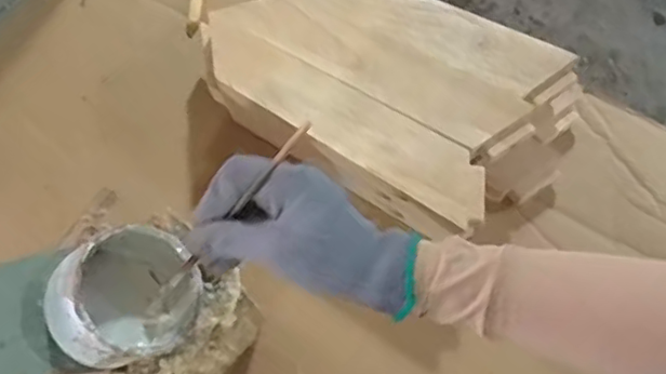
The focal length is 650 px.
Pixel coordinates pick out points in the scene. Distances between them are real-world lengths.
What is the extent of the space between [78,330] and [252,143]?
0.303 metres

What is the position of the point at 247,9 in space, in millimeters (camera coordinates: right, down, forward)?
(-81, -169, 612)

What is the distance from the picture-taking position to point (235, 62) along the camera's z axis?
58.7 centimetres

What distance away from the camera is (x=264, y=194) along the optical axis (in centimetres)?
38.0

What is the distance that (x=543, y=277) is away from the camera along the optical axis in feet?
1.165

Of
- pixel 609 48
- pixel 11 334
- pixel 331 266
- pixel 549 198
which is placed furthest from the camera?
pixel 609 48

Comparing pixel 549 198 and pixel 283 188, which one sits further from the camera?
pixel 549 198

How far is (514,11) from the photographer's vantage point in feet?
5.042

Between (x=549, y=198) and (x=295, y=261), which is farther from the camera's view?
(x=549, y=198)

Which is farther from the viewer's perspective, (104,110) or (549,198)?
(104,110)

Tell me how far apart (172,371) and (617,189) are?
0.436m

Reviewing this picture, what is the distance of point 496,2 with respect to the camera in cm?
154.9

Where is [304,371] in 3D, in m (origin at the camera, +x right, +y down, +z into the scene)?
(-0.024, 0.159, 0.572)

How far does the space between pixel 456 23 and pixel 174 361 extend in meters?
0.374

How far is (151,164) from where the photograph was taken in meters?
0.674

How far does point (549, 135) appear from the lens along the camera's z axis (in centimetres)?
62.1

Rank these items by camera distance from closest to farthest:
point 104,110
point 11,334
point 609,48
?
point 11,334
point 104,110
point 609,48

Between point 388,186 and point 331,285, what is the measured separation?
0.659ft

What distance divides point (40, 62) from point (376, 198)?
0.393m

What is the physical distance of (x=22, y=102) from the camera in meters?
0.699

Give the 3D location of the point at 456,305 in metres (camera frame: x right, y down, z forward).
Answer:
(0.070, 0.067, 0.364)

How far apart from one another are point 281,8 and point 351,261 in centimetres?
32.7

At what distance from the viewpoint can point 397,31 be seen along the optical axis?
593mm
